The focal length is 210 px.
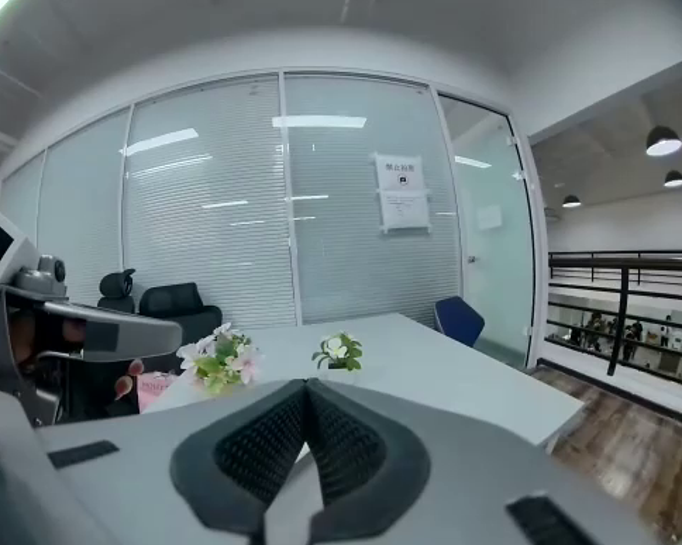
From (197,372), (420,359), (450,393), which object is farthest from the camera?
(420,359)

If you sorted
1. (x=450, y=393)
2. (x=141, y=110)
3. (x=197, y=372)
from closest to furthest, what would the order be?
(x=197, y=372) < (x=450, y=393) < (x=141, y=110)

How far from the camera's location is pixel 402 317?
114.8 cm

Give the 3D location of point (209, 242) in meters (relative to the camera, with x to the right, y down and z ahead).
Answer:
(-0.727, -0.170, 1.036)

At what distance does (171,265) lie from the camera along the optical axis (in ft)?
3.238

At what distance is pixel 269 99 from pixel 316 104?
0.982ft

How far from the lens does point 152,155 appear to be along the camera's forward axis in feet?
3.065

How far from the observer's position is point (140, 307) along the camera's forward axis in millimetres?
811

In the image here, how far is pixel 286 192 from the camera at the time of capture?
112.5 cm

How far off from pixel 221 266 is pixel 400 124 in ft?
4.798

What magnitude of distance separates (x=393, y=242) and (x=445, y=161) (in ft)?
2.410

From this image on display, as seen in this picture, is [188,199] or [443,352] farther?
[188,199]

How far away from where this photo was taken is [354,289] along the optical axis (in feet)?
4.034

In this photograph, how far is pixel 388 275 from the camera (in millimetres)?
1272

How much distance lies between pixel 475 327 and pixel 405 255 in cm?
61.2

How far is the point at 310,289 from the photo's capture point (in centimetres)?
117.4

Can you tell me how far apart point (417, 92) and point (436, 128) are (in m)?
0.335

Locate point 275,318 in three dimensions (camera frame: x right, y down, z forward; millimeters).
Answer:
(-360, 261, 1125)

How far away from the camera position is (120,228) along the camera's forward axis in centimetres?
89.5

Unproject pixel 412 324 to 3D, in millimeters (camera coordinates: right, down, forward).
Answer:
(350, 251, 1018)

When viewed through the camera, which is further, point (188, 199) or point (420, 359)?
point (188, 199)

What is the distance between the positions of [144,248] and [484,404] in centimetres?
164.8

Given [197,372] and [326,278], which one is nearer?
[197,372]
